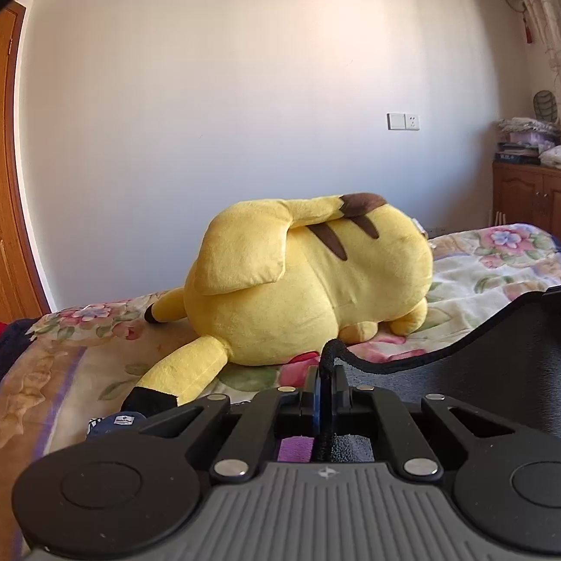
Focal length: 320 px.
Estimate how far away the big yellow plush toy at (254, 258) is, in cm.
43.8
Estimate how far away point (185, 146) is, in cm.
117.2
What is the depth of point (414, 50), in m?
1.22
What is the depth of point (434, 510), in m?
0.05
